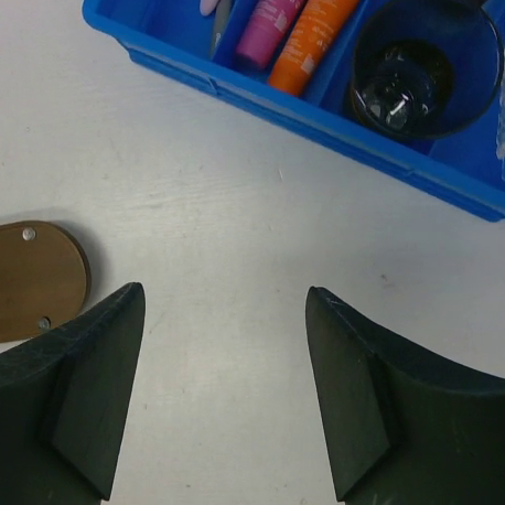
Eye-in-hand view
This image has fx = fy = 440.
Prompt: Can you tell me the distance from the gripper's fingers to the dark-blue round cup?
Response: Roughly 24.4 cm.

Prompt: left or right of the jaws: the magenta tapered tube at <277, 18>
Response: Right.

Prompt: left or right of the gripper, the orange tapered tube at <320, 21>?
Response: Right.

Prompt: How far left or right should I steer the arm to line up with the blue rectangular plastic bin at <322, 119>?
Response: Right: 6.1 cm.

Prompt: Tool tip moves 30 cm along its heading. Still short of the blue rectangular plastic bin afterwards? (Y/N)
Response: N.

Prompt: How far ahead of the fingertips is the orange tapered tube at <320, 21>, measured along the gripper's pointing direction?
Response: Roughly 25.4 cm.

